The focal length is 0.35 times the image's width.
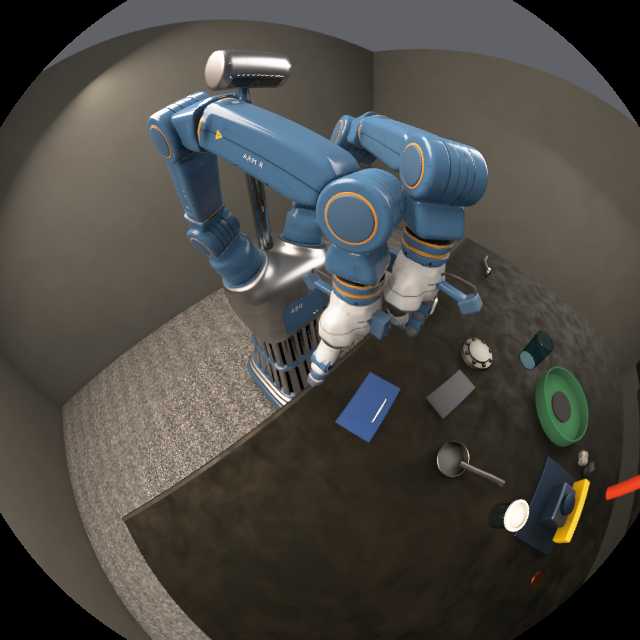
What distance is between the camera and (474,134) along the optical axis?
4.299ft

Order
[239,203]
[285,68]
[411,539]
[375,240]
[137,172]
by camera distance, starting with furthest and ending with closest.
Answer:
[239,203] → [137,172] → [285,68] → [411,539] → [375,240]

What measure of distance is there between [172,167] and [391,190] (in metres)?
0.356

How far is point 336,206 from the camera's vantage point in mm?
162

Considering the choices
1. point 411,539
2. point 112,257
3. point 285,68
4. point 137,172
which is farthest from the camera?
point 112,257

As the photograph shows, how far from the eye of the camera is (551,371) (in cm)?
40.5

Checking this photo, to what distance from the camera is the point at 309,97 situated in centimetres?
137.4

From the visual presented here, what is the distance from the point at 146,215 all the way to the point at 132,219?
11.4 cm

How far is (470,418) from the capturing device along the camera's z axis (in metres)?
0.391

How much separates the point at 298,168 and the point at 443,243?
15.9 centimetres

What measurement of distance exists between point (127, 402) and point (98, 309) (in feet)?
2.572

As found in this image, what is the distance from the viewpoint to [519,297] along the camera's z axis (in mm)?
648

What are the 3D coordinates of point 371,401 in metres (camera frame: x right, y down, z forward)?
(0.107, 0.170, 0.440)

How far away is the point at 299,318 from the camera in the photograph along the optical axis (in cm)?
76.5

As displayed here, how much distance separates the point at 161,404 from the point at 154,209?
4.653 feet

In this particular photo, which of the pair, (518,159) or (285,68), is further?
(518,159)

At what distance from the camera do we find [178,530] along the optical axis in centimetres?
23.9

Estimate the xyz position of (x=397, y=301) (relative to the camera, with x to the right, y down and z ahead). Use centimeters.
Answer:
(8.8, -2.1, 24.4)

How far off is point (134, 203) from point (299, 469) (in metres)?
1.824

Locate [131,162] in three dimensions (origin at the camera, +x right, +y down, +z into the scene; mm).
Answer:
(-1270, -1061, 860)

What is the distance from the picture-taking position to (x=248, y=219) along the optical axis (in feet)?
6.072

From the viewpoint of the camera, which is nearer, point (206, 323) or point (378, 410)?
point (378, 410)

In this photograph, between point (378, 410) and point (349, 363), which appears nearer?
point (378, 410)
